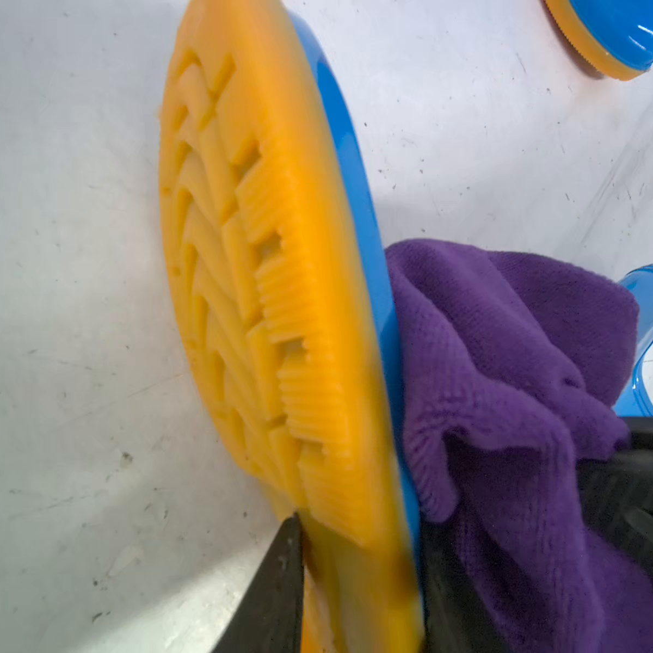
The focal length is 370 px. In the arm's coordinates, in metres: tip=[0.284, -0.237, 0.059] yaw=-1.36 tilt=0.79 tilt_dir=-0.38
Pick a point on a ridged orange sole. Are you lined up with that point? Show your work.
Ridged orange sole: at (244, 270)
Going straight down, the gripper lands at: (287, 494)
Offset right in the image ≈ -0.034 m
Offset up in the image ≈ 0.055 m
Image right, in the arm's axes = (cos(yaw), sin(yaw)) = (cos(-1.36), sin(-1.36)) = (0.209, -0.978)
Image up, in the arm's axes = (-sin(yaw), cos(yaw)) = (0.978, 0.209)
Move = offset right * image right + offset up * image up = -0.034 * (0.209, -0.978) + 0.055 * (0.978, 0.209) = (0.047, 0.045) m
Goal = tip + move = (0.284, -0.237) + (0.047, 0.045) = (0.331, -0.192) m
Distance to move = sqrt(0.047^2 + 0.045^2) = 0.065 m
Lined up (within 0.02 m)? 0.065 >= 0.02, so no
